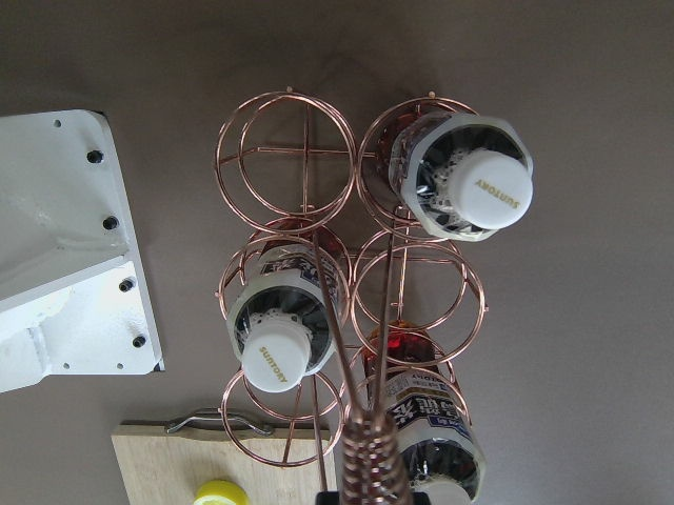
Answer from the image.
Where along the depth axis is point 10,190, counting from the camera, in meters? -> Approximately 0.457 meters
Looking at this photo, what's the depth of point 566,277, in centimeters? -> Approximately 42.3 centimeters
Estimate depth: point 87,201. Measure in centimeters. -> Approximately 45.0 centimeters
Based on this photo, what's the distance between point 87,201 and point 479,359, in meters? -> Approximately 0.392 meters
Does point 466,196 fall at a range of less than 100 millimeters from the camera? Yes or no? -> No
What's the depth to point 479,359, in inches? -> Approximately 18.1 inches
